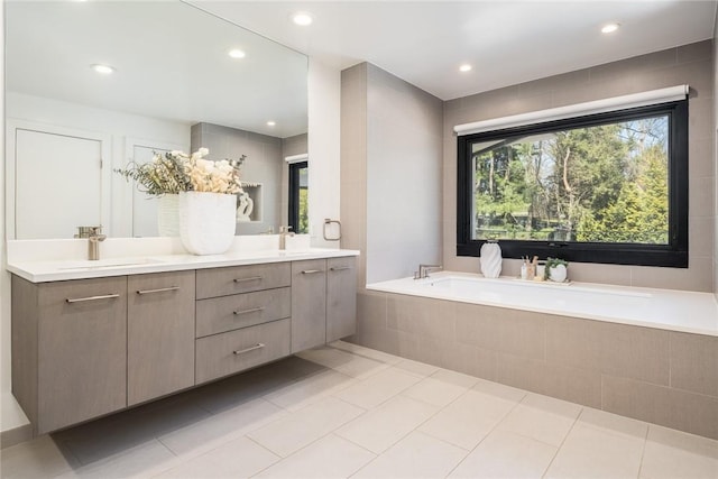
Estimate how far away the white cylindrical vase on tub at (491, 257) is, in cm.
368.0
